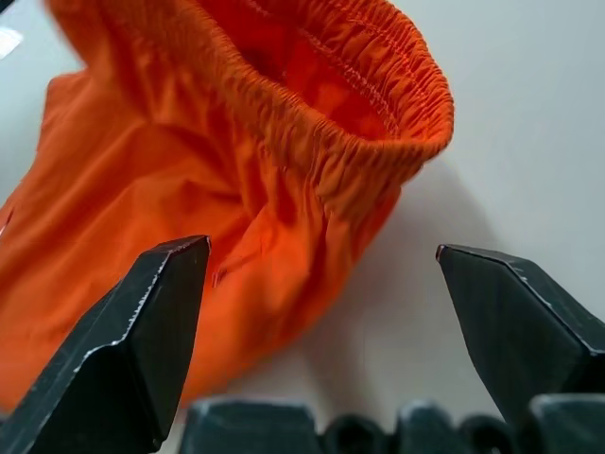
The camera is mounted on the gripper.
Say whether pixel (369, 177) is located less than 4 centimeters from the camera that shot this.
no
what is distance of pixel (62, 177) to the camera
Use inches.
9
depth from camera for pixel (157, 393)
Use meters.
0.06
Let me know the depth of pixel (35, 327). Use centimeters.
18
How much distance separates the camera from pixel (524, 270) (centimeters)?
7
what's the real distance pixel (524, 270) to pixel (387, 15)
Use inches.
3
